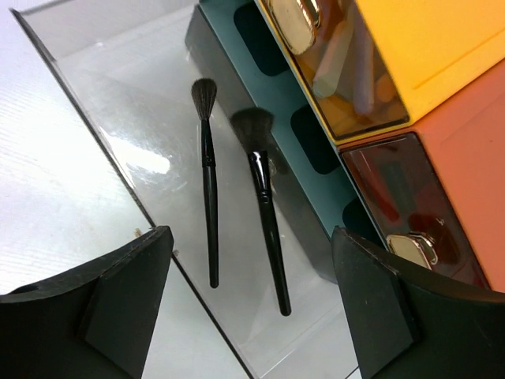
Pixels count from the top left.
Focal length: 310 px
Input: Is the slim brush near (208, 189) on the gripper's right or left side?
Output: left
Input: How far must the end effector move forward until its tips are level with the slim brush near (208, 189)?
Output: 0.147 meters
